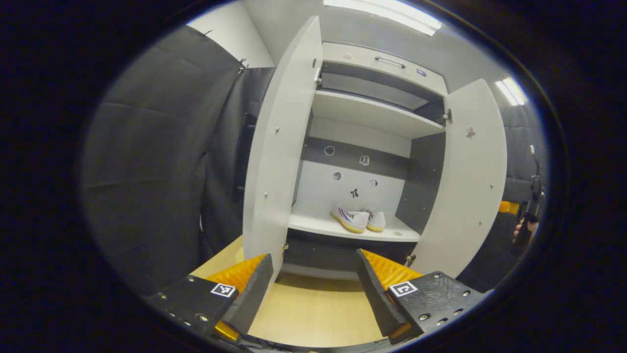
the spot at pixel (186, 157) depth (from camera) - 0.692 metres
depth difference (the spot at pixel (297, 206) farther than the spot at pixel (278, 88)) - 0.469 metres
camera distance the spot at pixel (315, 128) minus the spot at pixel (253, 187) - 0.485 metres
the spot at pixel (419, 257) observed depth - 0.383 metres
estimated depth of the spot at pixel (198, 83) - 0.594 metres
